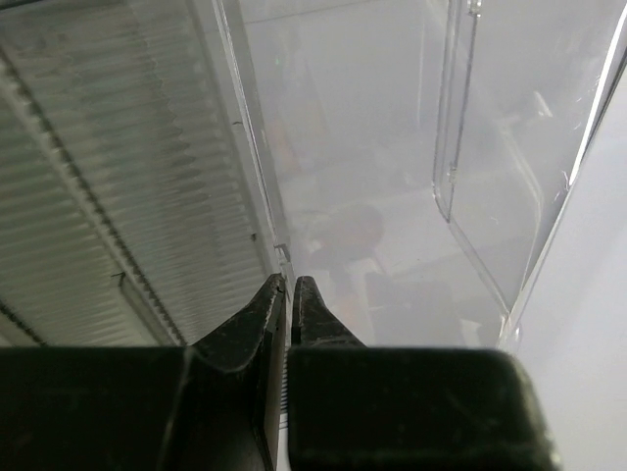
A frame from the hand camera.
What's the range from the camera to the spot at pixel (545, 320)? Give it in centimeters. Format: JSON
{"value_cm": 53.6}

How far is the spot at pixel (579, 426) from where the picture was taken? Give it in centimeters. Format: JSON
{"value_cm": 55.2}

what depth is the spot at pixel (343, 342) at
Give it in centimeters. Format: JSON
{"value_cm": 8.0}

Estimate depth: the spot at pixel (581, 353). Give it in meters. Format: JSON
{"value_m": 0.551}

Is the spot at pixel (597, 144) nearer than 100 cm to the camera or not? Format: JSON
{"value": true}

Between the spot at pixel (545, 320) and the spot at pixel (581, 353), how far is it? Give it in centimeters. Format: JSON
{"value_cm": 8.2}

